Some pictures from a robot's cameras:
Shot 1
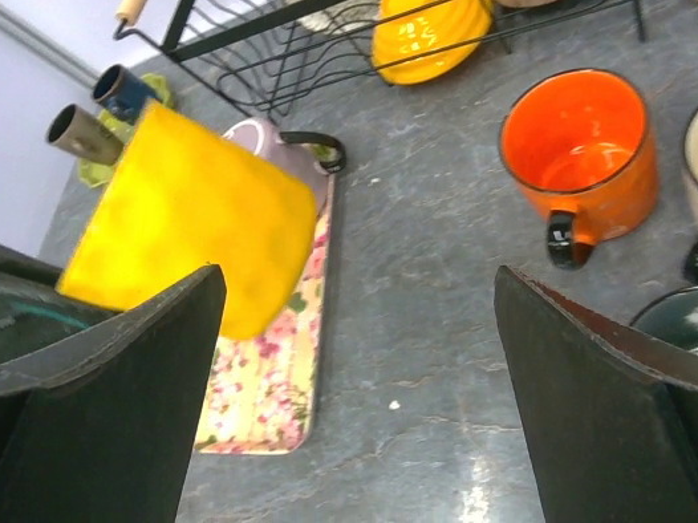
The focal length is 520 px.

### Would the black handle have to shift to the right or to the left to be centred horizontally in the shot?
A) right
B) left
B

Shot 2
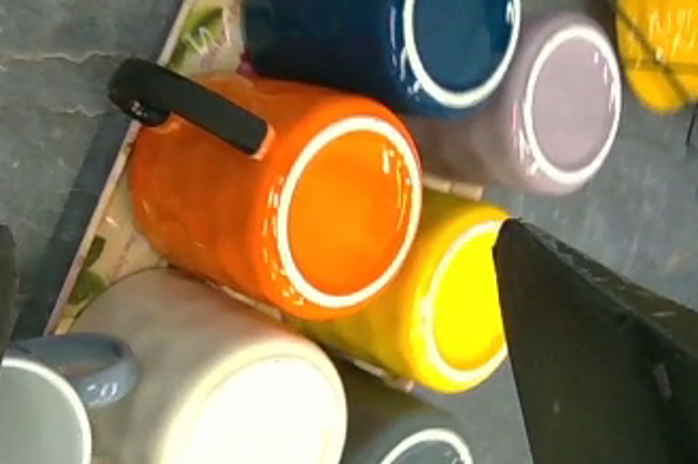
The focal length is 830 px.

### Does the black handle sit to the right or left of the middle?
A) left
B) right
A

